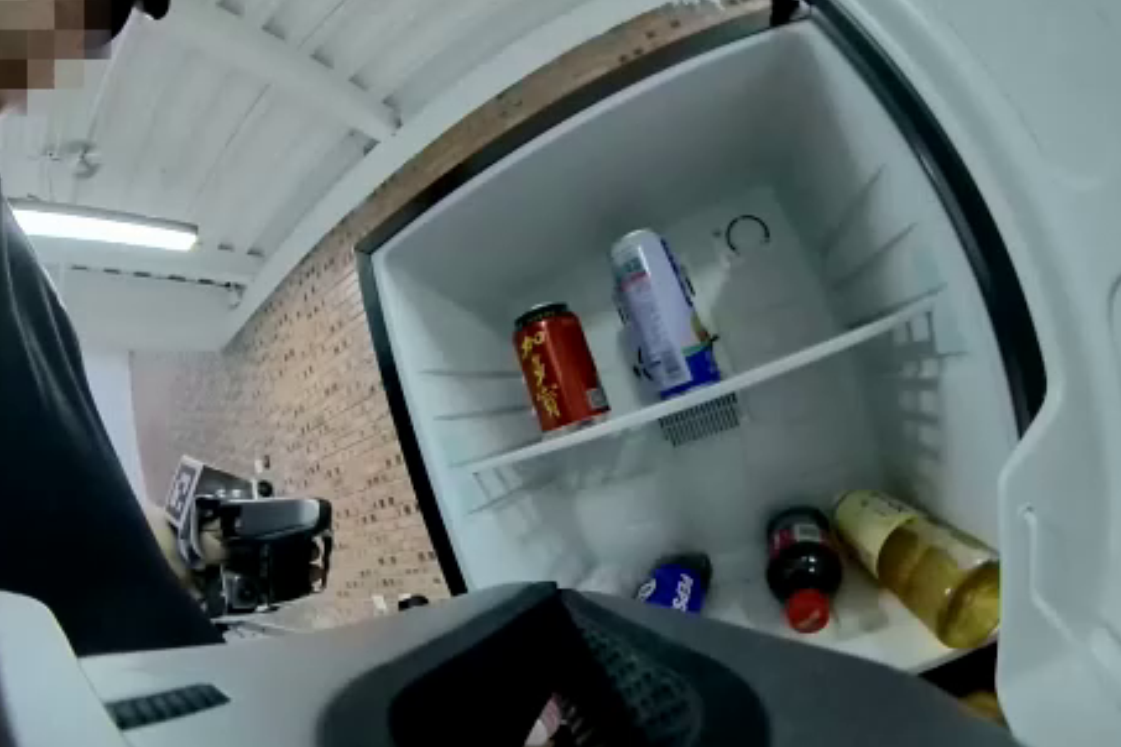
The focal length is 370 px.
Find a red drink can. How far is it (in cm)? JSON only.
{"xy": [558, 364], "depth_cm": 36.4}
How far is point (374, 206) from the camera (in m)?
1.903
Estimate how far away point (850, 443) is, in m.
0.374
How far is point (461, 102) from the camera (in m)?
1.673
